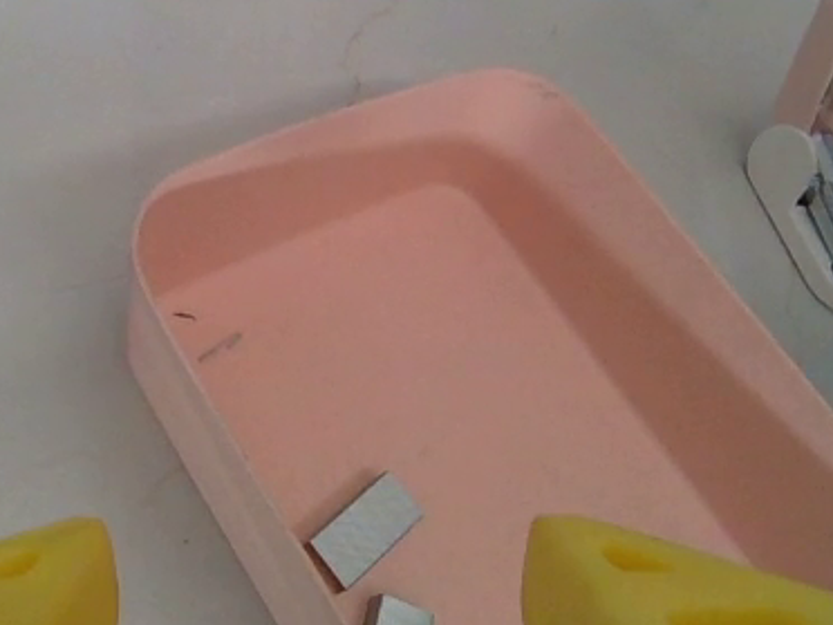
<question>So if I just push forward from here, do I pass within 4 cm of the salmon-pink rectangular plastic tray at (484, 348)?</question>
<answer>No</answer>
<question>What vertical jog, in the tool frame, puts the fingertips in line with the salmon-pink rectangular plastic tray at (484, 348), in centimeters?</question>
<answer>Down by 5.5 cm</answer>
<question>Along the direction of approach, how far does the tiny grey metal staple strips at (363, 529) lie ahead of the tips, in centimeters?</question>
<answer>7.3 cm</answer>
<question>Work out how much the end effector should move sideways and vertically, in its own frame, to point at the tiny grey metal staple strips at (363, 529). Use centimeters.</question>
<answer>Right by 1.0 cm, down by 6.7 cm</answer>
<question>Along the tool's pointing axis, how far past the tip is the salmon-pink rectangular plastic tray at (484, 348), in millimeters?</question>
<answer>126 mm</answer>
